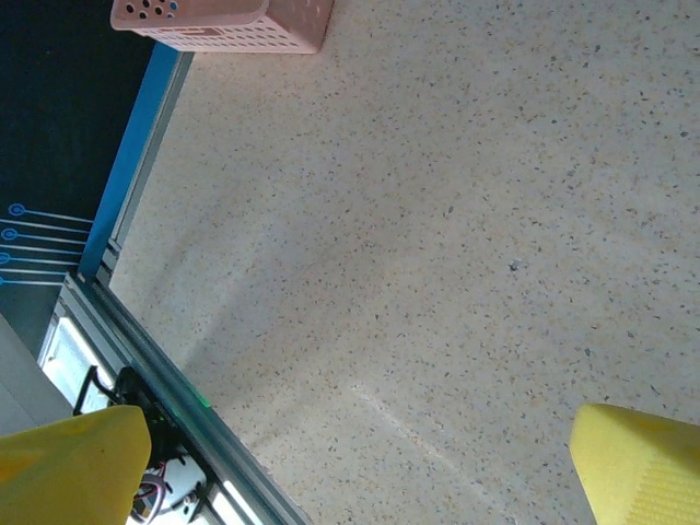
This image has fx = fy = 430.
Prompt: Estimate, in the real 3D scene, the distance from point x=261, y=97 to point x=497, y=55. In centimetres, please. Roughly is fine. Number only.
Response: 24

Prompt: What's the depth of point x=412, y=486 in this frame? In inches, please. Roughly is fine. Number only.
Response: 13

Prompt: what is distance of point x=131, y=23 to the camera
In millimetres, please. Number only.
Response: 448

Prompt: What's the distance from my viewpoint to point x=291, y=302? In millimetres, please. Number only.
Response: 408

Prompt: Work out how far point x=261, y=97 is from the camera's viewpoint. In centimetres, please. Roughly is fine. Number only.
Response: 45

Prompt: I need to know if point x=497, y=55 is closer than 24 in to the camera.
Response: Yes.

